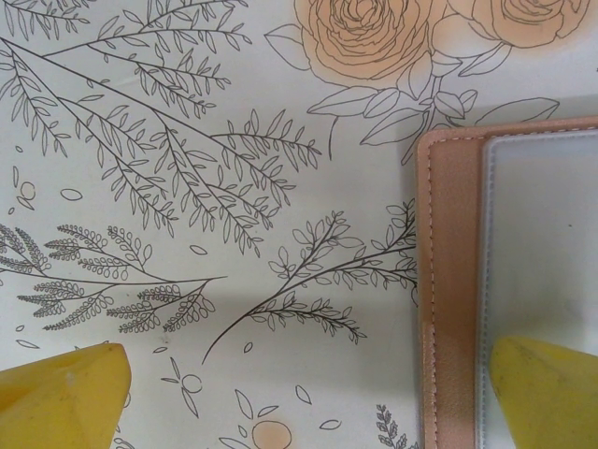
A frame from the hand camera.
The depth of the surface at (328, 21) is 100 millimetres.
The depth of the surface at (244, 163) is 108 millimetres.
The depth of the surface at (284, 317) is 110 millimetres.
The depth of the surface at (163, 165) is 112 millimetres.
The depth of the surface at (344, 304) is 107 millimetres.
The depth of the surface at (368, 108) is 100 millimetres.
